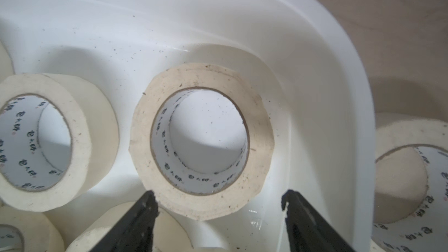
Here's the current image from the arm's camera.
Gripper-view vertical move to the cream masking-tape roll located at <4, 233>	Down
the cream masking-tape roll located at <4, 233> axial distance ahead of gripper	4 cm
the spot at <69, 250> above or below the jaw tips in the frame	Below
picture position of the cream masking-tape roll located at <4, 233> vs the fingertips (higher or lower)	Lower
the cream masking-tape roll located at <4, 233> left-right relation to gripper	Left
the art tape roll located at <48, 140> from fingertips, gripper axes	Left by 19 cm, down by 4 cm, forward by 10 cm
